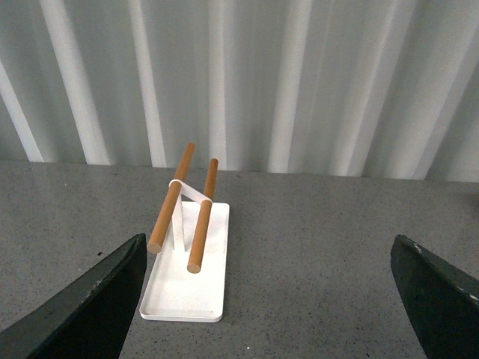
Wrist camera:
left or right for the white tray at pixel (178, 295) Left.
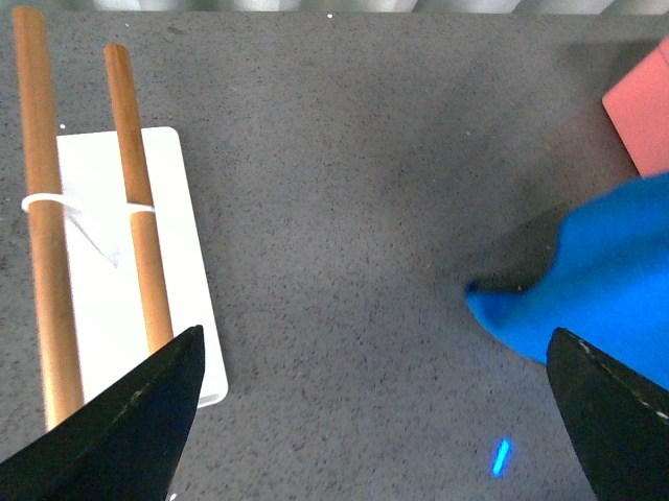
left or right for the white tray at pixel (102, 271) Left.
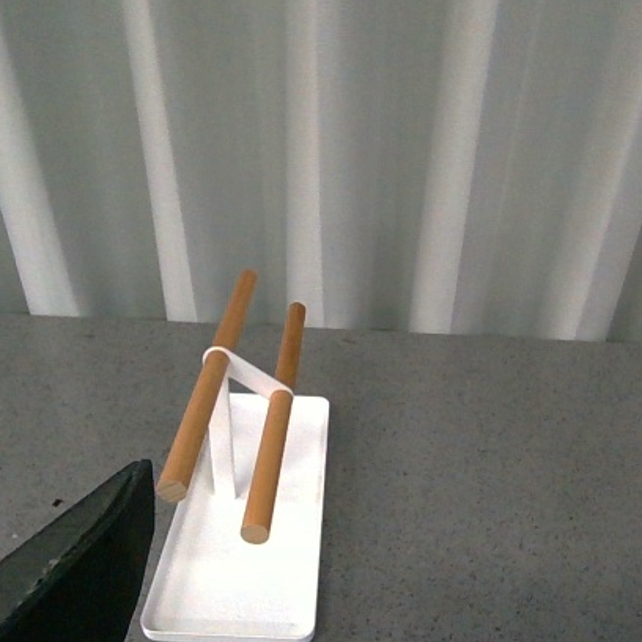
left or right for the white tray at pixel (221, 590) Left.
